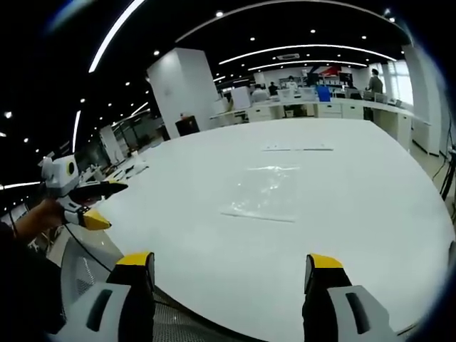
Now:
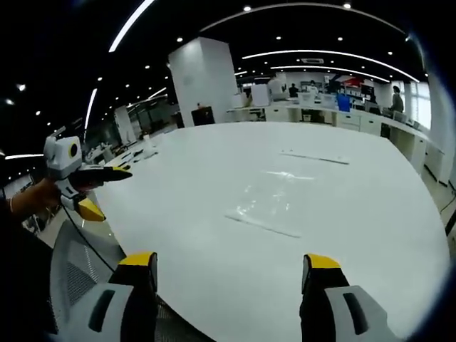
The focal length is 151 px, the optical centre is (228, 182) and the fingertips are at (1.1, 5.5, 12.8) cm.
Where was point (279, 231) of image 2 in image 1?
[274, 219]
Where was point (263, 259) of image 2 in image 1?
[262, 246]
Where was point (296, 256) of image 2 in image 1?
[293, 239]
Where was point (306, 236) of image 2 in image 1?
[299, 220]
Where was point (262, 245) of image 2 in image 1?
[259, 234]
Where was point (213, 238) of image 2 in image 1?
[211, 235]
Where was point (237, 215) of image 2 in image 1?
[232, 211]
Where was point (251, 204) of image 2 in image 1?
[244, 199]
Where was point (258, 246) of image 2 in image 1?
[256, 235]
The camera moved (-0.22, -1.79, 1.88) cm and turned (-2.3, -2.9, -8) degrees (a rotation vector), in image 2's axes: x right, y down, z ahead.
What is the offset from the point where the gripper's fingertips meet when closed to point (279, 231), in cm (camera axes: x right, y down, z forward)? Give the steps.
Match in image 1: (274, 219)
Lens distortion: too large to triangulate
Depth by eye ≈ 26.5 cm
Right of the camera ≈ 9.7 cm
Down from the camera ≈ 9.5 cm
From the fingertips = (right, down, depth) - fingertips = (9.7, 9.5, 26.5) - (1.1, 5.5, 12.8) = (8.6, 4.0, 13.7) cm
Between the fingers? no
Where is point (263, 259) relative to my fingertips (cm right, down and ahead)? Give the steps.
Match in image 1: (262, 246)
Lens distortion: too large to triangulate
Depth by eye ≈ 22.3 cm
Right of the camera ≈ 5.9 cm
Down from the camera ≈ 13.0 cm
From the fingertips = (right, down, depth) - fingertips = (5.9, 13.0, 22.3) - (1.1, 5.5, 12.8) = (4.8, 7.5, 9.5) cm
Between the fingers? no
